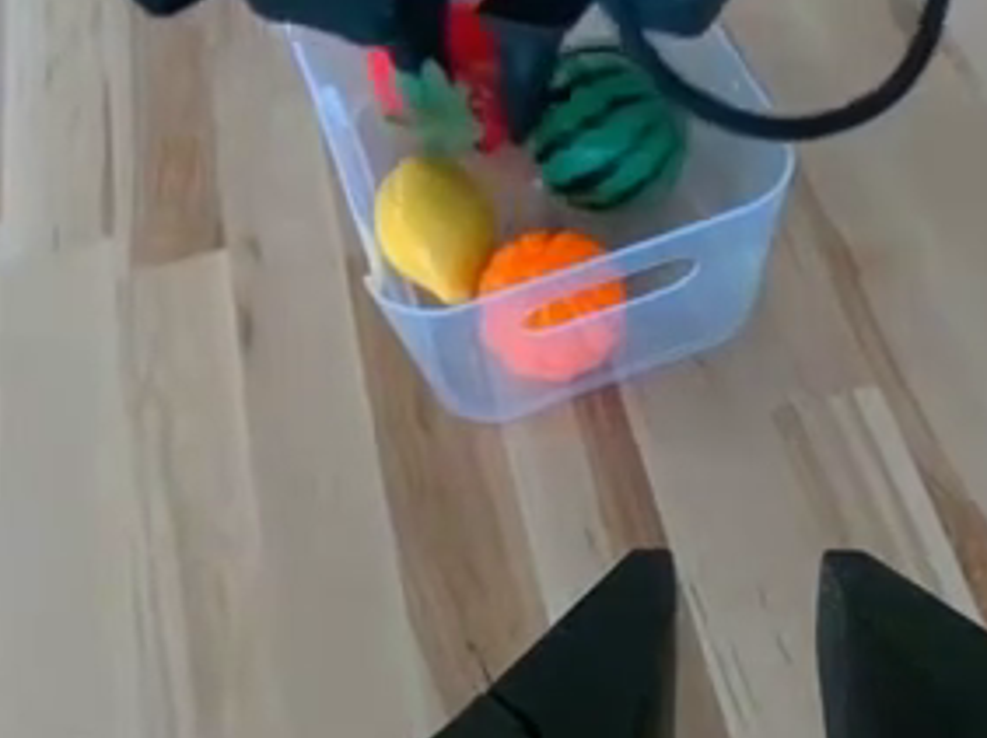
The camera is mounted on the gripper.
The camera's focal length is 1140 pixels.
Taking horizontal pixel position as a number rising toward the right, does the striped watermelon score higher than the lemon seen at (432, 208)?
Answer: yes
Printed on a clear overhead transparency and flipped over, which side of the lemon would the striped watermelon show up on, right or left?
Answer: left
